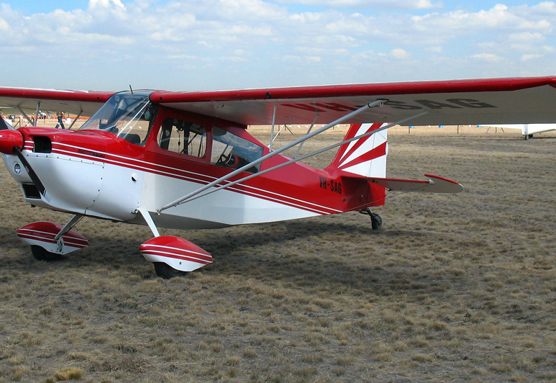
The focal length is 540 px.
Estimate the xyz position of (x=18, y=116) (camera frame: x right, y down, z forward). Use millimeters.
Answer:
(-35744, -10346, 73052)

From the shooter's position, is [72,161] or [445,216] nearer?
[72,161]

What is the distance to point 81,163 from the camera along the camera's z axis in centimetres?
602

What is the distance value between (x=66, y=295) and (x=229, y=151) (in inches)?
117

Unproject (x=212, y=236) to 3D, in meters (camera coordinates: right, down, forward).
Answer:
(-1.10, 0.75, 9.09)

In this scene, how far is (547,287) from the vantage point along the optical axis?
6265 mm

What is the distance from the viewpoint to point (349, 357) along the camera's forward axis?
13.9 ft

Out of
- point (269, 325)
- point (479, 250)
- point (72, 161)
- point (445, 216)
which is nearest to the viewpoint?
point (269, 325)

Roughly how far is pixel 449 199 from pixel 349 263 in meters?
6.47

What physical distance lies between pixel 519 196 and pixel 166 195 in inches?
378

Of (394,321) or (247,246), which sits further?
(247,246)

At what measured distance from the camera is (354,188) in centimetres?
961

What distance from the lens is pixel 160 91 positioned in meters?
6.96

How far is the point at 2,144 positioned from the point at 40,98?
3307 millimetres

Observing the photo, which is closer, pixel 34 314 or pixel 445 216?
pixel 34 314

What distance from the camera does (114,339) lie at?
14.9 feet

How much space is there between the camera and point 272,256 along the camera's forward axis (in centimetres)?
778

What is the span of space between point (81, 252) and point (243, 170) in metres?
2.65

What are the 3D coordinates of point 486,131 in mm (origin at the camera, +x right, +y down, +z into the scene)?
(20690, -5985, 55142)

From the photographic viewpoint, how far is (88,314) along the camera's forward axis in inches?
202

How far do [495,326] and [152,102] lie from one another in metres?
4.58

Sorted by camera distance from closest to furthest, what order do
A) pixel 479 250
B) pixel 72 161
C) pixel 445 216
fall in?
pixel 72 161, pixel 479 250, pixel 445 216

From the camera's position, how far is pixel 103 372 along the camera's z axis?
387 centimetres
